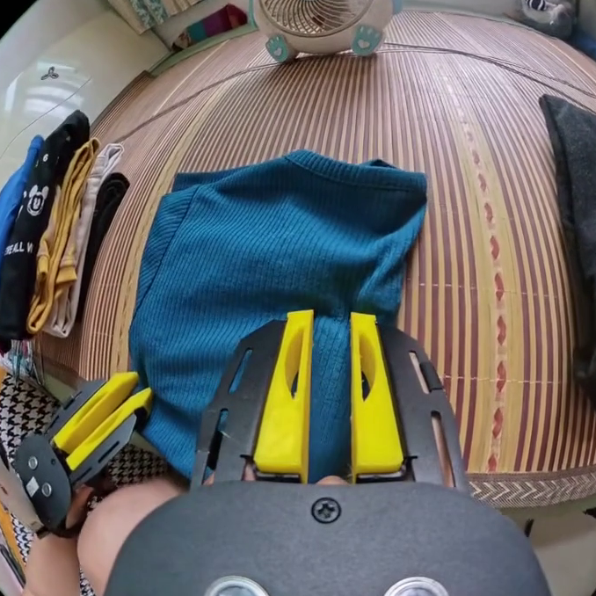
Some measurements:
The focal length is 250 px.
Depth to the spot at pixel (534, 452), please. Use meters.
about 0.108m

What's the spatial distance between the spot at pixel (157, 180) and the spot at pixel (423, 201) in meters?
about 0.414m

distance camera the spot at pixel (423, 201)
Use meters.
about 0.198m

Which of the spot at pixel (507, 362) or the spot at pixel (157, 180) is the shorter distance from the camera?
the spot at pixel (507, 362)

I want the one farther from the camera, the spot at pixel (279, 111) or the spot at pixel (482, 323).
the spot at pixel (279, 111)

